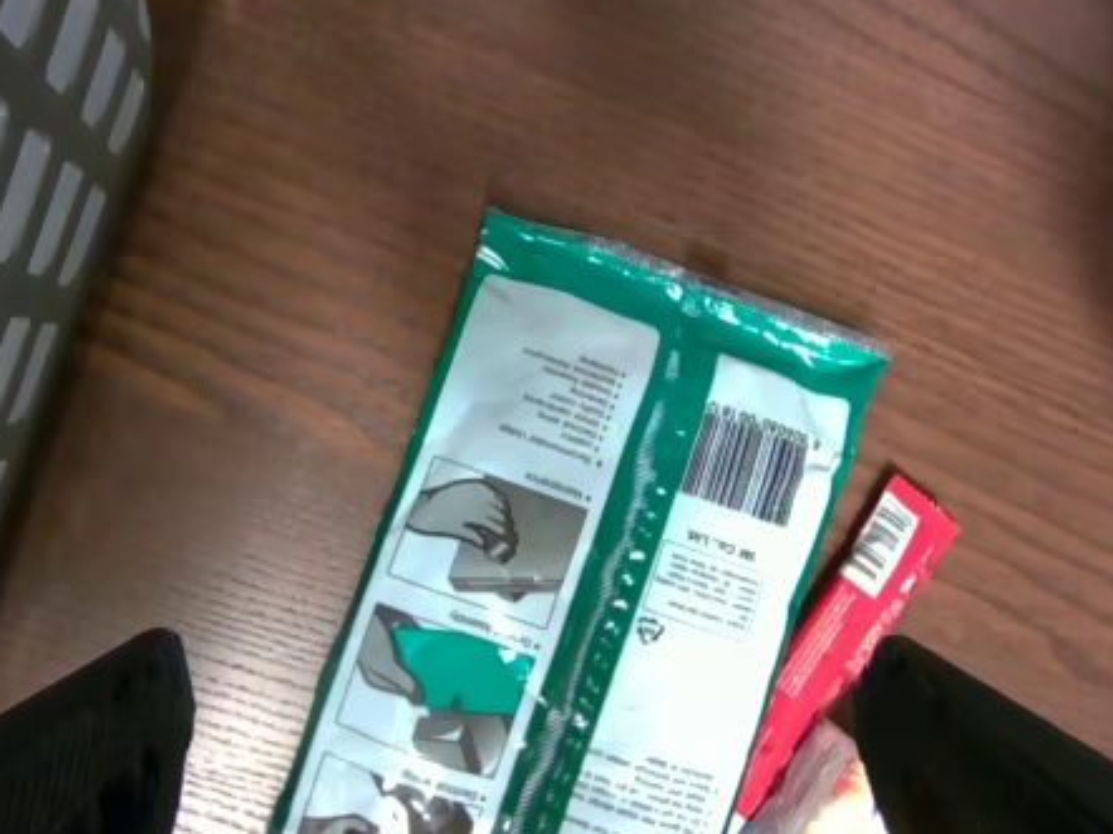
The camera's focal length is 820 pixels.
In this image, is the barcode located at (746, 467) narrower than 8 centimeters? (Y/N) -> Y.
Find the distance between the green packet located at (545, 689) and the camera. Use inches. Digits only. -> 9.8
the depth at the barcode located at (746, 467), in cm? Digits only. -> 25.9
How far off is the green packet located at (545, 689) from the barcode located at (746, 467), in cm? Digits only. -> 9.3
